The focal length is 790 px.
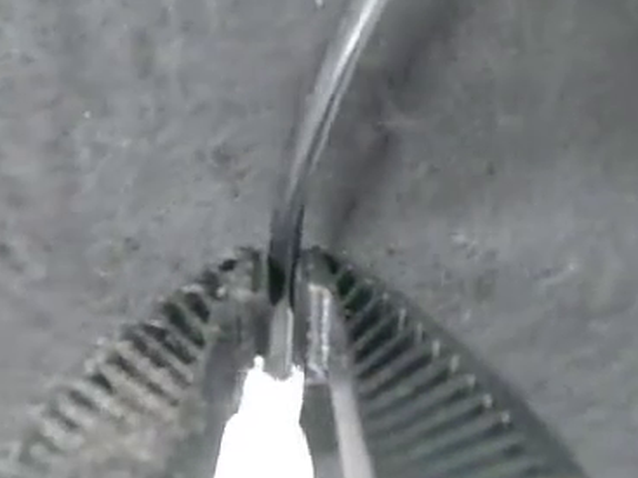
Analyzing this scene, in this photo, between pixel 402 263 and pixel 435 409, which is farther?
pixel 402 263

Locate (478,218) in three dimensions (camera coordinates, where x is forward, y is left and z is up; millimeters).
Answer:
(132, -27, 4)

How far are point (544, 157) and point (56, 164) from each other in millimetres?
80

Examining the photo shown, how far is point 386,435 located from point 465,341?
0.060 metres

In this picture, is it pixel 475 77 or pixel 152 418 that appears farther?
pixel 475 77

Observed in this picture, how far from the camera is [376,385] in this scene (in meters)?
0.099

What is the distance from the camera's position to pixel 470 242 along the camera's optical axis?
0.443 ft

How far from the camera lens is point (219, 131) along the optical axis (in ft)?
0.411

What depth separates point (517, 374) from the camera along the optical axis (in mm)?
152

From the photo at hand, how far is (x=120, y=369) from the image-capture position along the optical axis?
0.099 metres

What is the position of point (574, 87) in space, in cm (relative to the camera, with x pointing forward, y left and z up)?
(11.8, -3.9, 2.3)

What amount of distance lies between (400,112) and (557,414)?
0.236 ft

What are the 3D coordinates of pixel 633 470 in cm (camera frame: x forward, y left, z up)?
(16.5, -6.3, -4.6)

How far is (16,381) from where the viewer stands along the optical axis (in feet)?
0.523

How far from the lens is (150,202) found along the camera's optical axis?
0.134 metres

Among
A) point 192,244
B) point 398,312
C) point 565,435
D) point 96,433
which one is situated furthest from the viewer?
point 565,435

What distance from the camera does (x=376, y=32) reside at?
11.4 centimetres

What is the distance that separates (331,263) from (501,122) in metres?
0.034

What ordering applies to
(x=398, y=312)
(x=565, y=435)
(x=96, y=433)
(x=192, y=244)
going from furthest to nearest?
(x=565, y=435)
(x=192, y=244)
(x=398, y=312)
(x=96, y=433)

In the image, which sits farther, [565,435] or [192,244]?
[565,435]

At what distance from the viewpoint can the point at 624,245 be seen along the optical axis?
0.440 ft

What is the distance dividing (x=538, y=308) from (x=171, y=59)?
7.7cm
